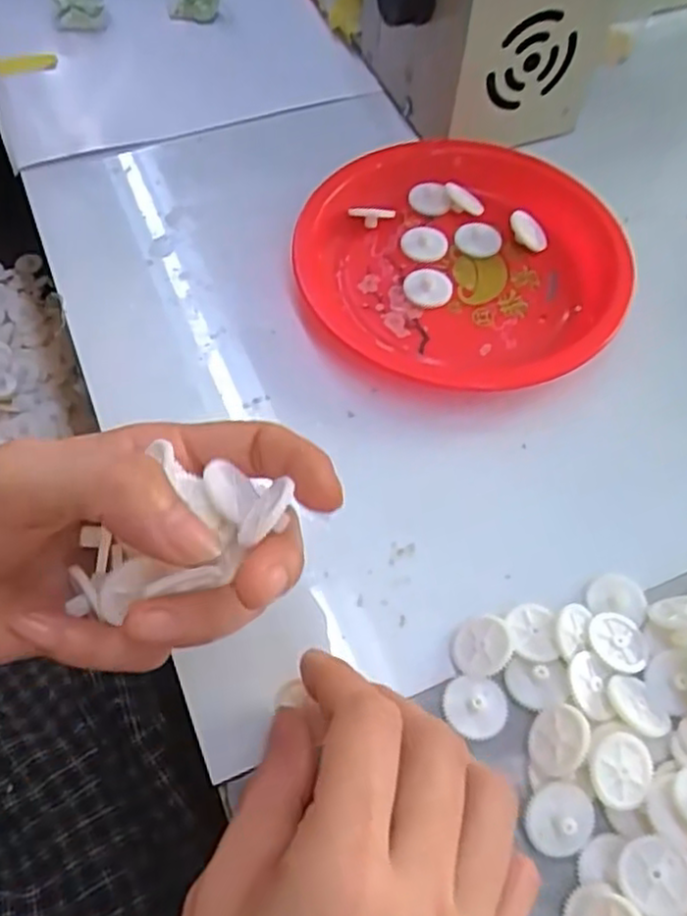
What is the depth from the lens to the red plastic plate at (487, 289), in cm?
33.7
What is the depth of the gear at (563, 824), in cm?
22.4
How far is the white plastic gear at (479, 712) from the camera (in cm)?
24.4
